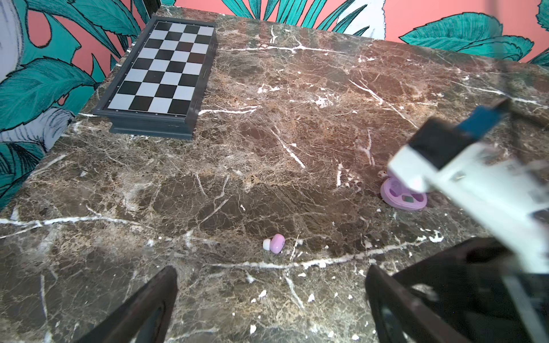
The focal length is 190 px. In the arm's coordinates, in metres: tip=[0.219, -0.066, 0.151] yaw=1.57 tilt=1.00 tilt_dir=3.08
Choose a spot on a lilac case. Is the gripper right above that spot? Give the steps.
Lilac case: at (409, 200)
Spot straight below the gripper: (254, 282)
Gap right in the image ≈ 0.207 m
Gap up in the image ≈ 0.090 m
Image right, in the arm's axes = (cos(yaw), sin(yaw)) = (cos(1.57), sin(1.57)) = (0.001, 1.000)
Image up, in the arm's axes = (-sin(yaw), cos(yaw)) = (-1.000, 0.001)
Move = gap right * image right + gap up * image up = 0.207 * (0.001, 1.000) + 0.090 * (-1.000, 0.001) = (-0.090, 0.207) m
Target = tip + move = (0.219, -0.066) + (-0.090, 0.207) = (0.129, 0.141) m
Distance to move = sqrt((-0.090)^2 + 0.207^2) = 0.226 m
Lined up (within 0.02 m)? 0.226 >= 0.02, so no
